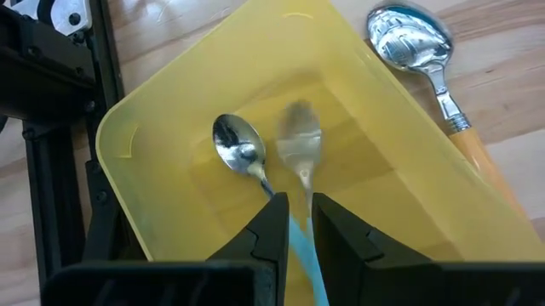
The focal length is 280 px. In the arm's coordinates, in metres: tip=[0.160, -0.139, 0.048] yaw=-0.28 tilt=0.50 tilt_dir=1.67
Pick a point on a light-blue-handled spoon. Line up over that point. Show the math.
Light-blue-handled spoon: pixel (300, 149)
Where the gripper would land: (311, 197)
Gap right in the picture ≈ -0.005 m
Gap up in the picture ≈ 0.029 m
Picture right, in the arm's axes = (cos(yaw), sin(yaw)) = (cos(-0.28), sin(-0.28)) = (0.961, -0.276)
Picture up, in the arm's axes = (-sin(yaw), cos(yaw)) = (0.276, 0.961)
Move = gap right · picture right + gap up · picture up = -0.005 · (0.961, -0.276) + 0.029 · (0.276, 0.961) = (0.003, 0.029) m
Goal = tip + move = (0.160, -0.139) + (0.003, 0.029) = (0.163, -0.110) m
Length of the move = √(0.003² + 0.029²) = 0.029 m
Lined up before the move (within 0.02 m)? 0.029 ≥ 0.02, so no
